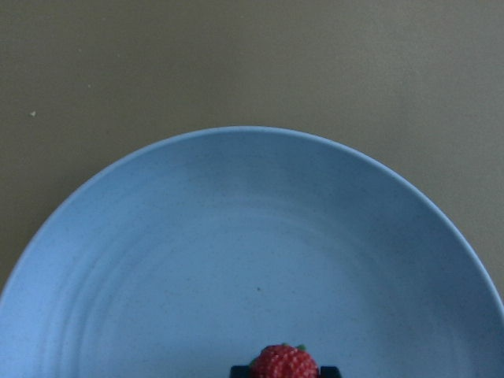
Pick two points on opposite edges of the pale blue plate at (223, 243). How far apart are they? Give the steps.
Actual size: about 19.3 cm
Edge pixels: (24, 252), (473, 252)
Size in pixels = 473 - 24 = 449 px
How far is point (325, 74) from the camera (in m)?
0.20
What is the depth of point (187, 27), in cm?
20.9
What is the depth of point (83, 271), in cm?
17.5
